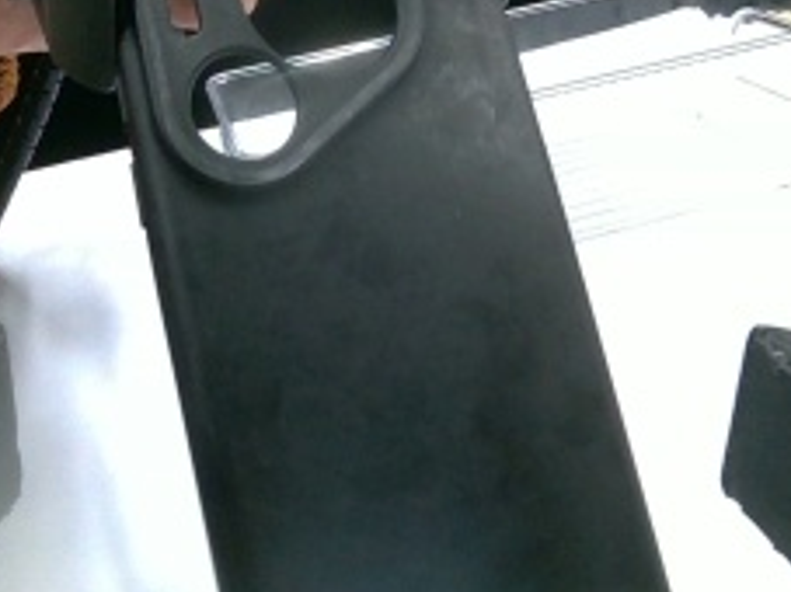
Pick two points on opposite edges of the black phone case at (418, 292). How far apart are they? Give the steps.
Actual size ~ 7.2 cm
Edge pixels: (173, 343), (575, 261)
Size in the image = sqrt((575 - 173)**2 + (343 - 261)**2) = 410 px
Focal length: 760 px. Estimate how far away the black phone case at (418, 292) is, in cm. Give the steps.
Distance = focal length * actual size / size in the image = 760 * 7.2 / 410 = 13.3 cm
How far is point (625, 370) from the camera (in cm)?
25.4
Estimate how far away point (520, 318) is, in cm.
13.1
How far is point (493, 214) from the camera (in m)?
0.13
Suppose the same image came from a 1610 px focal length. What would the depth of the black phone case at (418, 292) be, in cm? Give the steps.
Distance = focal length * actual size / size in the image = 1610 * 7.2 / 410 = 28.3 cm
